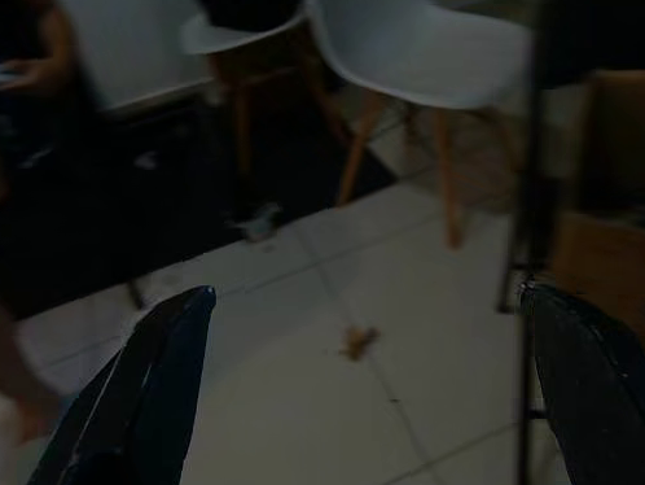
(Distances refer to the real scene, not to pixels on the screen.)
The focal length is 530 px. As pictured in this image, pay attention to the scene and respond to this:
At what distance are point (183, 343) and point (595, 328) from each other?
0.225ft

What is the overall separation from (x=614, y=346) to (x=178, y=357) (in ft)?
0.23

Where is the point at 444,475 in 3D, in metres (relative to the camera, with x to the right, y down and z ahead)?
(0.193, 0.366, 0.836)

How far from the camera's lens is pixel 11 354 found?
895 mm

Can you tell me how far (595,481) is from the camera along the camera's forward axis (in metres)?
0.08

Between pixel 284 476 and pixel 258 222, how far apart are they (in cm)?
60.1

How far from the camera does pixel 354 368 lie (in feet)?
3.25

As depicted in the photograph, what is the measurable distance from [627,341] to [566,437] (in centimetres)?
2.0

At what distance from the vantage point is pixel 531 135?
657 millimetres

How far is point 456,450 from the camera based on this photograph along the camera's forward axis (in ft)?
2.81

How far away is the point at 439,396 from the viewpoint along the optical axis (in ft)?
3.03

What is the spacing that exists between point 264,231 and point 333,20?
20.33 inches

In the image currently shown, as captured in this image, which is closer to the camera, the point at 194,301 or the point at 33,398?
the point at 194,301

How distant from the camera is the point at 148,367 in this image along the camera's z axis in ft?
0.26

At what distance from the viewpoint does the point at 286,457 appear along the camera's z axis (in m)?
0.89

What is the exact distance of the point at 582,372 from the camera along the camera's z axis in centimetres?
8.6

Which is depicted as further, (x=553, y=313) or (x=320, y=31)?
(x=320, y=31)

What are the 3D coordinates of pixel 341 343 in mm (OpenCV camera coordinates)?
(37, 196, 1040)

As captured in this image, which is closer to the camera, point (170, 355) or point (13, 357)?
point (170, 355)

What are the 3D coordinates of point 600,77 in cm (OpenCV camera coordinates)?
(32.4, -19.3, 60.1)

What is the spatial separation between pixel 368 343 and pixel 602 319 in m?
0.96
